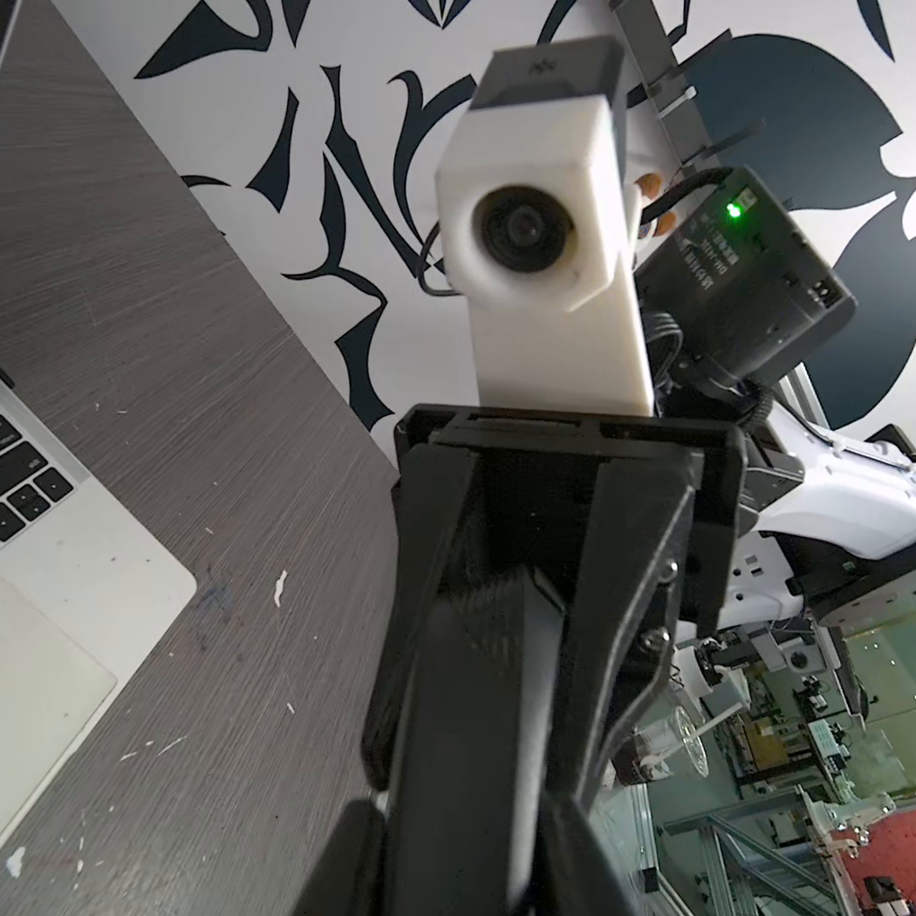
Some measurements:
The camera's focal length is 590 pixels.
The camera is 33 cm above the table.
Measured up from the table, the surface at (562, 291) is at 32 cm.
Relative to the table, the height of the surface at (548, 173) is 32 cm.
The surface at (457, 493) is 27 cm above the table.
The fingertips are 27 cm off the table.
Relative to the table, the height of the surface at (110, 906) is 0 cm.
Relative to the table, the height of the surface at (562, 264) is 32 cm.
